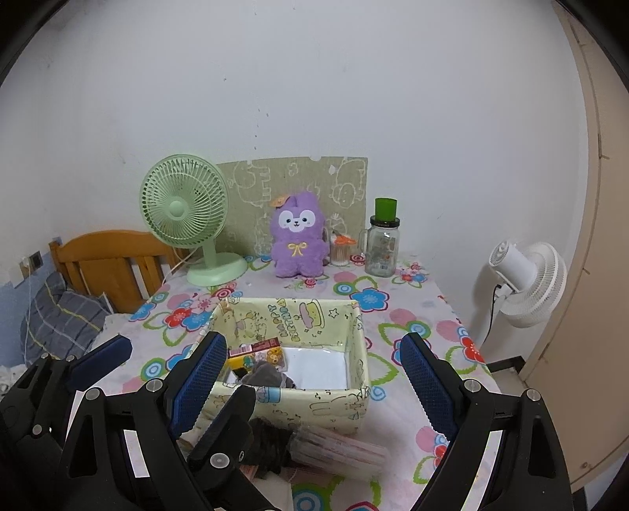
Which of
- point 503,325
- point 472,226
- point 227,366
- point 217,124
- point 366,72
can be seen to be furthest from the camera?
point 503,325

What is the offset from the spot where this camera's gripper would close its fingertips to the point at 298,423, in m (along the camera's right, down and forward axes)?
(-0.015, 0.128, 0.091)

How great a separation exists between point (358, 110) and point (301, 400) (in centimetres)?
64.6

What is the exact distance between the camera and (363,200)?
644 millimetres

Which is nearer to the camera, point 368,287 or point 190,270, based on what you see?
point 368,287

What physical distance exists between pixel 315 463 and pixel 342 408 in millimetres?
68

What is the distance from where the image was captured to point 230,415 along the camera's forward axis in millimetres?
84

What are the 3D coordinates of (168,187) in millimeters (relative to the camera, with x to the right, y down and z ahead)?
(-295, -168, 415)

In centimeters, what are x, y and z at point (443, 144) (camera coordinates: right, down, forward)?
(37.2, -35.5, 55.0)

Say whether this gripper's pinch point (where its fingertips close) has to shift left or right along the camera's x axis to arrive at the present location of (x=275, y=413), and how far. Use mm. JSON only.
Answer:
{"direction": "left", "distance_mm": 38}

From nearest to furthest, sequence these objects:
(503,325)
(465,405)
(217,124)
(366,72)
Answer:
(465,405) < (366,72) < (217,124) < (503,325)

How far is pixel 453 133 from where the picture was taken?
529mm

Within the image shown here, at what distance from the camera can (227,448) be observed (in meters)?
0.071

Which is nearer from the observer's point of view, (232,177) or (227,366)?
(227,366)

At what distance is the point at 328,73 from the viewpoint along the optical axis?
19.00 inches

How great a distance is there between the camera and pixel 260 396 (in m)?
0.198

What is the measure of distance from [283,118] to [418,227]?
1.616ft

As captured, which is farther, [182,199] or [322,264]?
[322,264]

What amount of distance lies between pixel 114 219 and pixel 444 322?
1.070 metres

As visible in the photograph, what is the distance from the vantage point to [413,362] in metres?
0.097

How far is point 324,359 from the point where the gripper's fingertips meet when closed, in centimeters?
23.5

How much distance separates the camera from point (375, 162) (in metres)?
0.595

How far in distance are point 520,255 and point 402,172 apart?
0.435 meters

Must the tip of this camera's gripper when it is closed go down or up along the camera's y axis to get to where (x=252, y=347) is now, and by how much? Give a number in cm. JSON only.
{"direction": "down", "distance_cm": 6.7}

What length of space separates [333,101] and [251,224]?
0.418m

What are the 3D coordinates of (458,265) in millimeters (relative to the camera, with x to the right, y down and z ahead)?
(493, -12, 712)

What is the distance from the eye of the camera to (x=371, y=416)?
0.850ft
